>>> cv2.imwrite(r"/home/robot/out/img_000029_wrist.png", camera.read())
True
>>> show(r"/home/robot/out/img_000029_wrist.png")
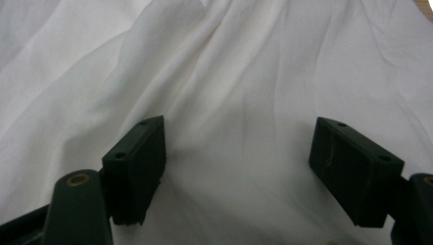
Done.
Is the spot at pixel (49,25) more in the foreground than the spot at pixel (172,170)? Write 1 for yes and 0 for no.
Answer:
0
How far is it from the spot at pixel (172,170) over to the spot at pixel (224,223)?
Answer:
4.1 cm.
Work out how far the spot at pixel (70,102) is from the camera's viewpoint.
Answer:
14.0 cm.
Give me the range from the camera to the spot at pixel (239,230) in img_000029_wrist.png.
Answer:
12.0 cm.
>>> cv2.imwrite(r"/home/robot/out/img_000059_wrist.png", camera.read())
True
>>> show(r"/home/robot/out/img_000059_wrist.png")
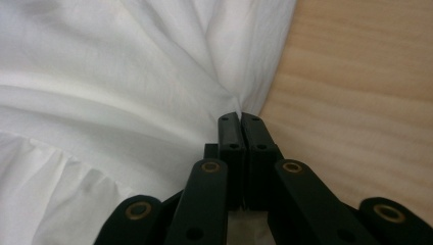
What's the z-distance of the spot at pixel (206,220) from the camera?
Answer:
5.1 cm.
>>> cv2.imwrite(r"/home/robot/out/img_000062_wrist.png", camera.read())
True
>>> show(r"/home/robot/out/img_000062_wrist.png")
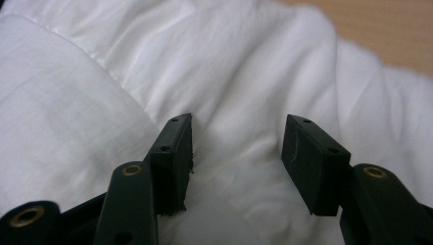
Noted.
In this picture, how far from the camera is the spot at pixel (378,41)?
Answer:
17.2 cm.
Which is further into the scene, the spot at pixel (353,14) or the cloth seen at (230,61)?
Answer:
The spot at pixel (353,14).
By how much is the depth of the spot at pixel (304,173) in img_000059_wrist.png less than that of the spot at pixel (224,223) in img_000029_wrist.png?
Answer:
5.4 cm.
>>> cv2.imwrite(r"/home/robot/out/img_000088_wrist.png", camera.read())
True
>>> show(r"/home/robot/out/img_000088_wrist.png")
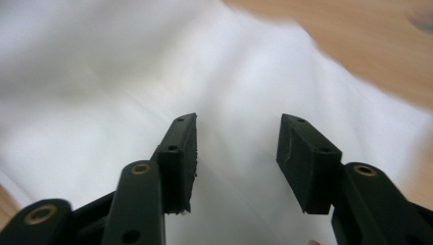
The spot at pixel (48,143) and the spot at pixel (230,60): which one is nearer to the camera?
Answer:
The spot at pixel (48,143).
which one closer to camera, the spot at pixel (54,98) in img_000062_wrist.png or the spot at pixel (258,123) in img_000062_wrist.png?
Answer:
The spot at pixel (258,123) in img_000062_wrist.png.
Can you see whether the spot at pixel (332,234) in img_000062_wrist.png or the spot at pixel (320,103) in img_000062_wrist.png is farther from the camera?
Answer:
The spot at pixel (320,103) in img_000062_wrist.png.
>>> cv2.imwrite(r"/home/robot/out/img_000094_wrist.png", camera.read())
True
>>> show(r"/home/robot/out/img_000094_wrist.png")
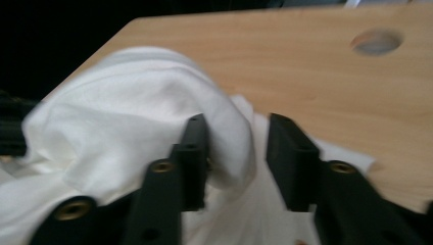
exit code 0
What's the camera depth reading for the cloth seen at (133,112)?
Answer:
13.5 cm.
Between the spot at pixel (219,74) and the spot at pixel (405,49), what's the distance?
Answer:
21.7 cm.
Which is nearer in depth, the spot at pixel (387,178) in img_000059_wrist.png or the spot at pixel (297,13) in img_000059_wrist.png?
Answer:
The spot at pixel (387,178) in img_000059_wrist.png.
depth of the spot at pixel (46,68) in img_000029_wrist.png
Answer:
14.9 cm.
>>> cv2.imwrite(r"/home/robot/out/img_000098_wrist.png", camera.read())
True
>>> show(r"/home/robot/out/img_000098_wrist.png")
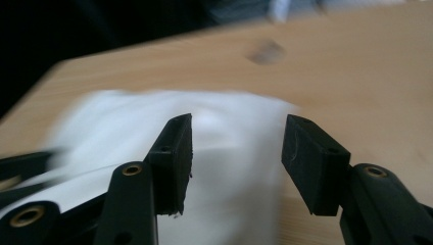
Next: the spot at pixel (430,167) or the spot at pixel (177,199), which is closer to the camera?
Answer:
The spot at pixel (177,199).
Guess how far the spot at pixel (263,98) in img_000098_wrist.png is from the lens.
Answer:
25.3 cm.
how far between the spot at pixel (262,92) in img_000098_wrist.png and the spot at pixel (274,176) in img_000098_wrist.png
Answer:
11.0 cm.
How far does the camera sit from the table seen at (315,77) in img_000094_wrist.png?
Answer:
25.6 cm.
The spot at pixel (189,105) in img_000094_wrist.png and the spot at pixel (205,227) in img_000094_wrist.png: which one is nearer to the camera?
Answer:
The spot at pixel (189,105) in img_000094_wrist.png.
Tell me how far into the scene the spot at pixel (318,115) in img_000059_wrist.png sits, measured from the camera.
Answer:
13.3 cm.
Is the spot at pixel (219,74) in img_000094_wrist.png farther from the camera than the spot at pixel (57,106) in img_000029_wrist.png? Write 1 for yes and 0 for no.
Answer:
1
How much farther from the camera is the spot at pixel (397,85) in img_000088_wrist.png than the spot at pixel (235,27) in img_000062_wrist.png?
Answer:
5.4 cm.
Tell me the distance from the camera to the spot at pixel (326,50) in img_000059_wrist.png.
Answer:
14.1 cm.
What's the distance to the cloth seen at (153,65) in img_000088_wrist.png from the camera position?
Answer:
21.9 cm.
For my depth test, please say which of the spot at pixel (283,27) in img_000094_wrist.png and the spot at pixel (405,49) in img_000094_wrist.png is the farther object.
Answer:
The spot at pixel (283,27) in img_000094_wrist.png.
